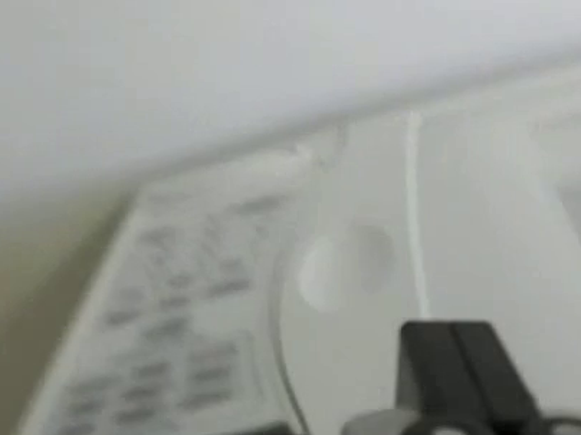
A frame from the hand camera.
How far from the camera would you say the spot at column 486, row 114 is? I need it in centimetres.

Looks like 44 centimetres.

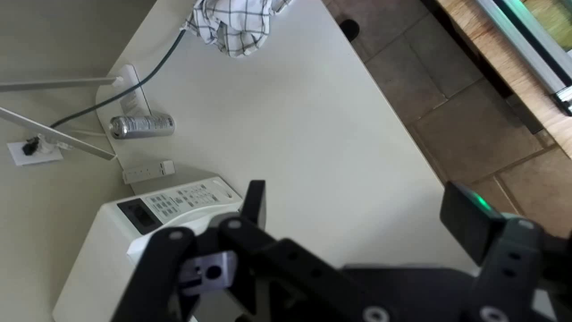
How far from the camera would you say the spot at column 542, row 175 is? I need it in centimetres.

Looks like 107 centimetres.

